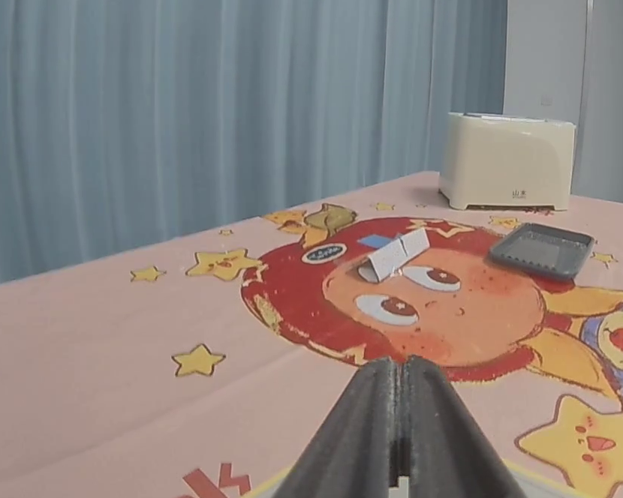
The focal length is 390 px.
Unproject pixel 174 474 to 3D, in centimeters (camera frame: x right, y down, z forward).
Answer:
(-7.3, 11.9, 19.6)

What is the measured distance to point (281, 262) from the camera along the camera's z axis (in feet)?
1.467

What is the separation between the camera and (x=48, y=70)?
703mm

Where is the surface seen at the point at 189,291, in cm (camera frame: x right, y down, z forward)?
(-11.7, 4.2, 38.2)

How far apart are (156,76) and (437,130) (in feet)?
4.938

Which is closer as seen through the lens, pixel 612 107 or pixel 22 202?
pixel 22 202

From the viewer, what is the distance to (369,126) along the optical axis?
5.006 ft

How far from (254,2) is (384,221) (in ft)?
2.703

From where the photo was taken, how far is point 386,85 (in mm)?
1521

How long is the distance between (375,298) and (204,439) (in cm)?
20.0

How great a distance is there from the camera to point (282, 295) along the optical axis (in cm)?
37.7

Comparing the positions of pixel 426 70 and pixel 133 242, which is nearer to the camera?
pixel 133 242

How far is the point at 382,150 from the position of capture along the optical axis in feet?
5.325

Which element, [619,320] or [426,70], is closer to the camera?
[619,320]

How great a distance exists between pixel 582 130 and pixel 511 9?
1.031 metres

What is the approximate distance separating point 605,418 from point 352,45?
140.2cm

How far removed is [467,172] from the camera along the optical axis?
597 mm

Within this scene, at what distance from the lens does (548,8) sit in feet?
6.669

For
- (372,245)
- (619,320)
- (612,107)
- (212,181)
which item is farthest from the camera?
(612,107)

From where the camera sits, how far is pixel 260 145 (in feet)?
3.842

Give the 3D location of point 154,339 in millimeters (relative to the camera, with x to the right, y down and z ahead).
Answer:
(-122, 73, 307)

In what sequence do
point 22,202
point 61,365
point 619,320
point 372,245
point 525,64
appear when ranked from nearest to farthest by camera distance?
point 61,365 < point 619,320 < point 372,245 < point 22,202 < point 525,64

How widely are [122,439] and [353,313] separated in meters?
0.201
